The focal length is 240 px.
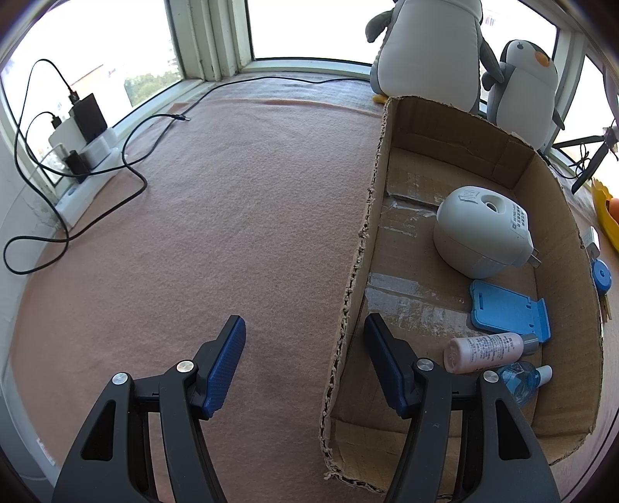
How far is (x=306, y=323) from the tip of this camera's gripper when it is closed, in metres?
0.003

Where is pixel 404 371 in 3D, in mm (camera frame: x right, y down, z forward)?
(36, 40, 73)

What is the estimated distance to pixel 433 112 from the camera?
0.170 m

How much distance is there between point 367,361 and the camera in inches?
4.56

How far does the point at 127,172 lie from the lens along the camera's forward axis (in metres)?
0.225

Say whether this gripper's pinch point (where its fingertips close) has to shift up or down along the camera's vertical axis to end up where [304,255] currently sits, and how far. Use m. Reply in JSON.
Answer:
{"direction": "up", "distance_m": 0.036}

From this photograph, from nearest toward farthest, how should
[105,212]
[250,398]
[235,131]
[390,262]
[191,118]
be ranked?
[250,398] → [390,262] → [105,212] → [235,131] → [191,118]

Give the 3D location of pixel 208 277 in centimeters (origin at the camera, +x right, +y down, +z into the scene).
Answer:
(-6.4, 1.3, 15.0)

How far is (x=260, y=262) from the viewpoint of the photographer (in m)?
0.154

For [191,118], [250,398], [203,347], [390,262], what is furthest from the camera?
[191,118]

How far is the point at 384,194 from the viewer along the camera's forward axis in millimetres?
178

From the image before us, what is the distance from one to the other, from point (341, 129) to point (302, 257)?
6.76 inches

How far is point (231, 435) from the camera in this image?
9.9 cm

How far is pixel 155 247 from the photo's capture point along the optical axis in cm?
16.4

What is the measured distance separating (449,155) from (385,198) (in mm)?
106

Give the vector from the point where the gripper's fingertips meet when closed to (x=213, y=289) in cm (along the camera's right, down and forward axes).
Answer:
(-5.9, -1.5, 1.4)

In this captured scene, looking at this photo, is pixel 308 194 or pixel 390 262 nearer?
pixel 390 262

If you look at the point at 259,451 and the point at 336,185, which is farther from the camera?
the point at 336,185

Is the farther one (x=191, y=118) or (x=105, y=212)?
(x=191, y=118)

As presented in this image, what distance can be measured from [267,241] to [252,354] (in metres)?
0.076

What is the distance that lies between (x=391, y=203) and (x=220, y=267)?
134mm

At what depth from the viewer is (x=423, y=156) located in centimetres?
20.5

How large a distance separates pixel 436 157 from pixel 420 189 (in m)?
0.066

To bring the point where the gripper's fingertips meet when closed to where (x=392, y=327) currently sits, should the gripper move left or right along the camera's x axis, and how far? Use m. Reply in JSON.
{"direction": "right", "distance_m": 0.049}

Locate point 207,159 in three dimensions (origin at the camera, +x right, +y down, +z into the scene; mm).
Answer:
(-101, -103, 219)

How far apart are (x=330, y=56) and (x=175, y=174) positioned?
0.403m

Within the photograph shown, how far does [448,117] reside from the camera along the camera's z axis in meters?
0.166
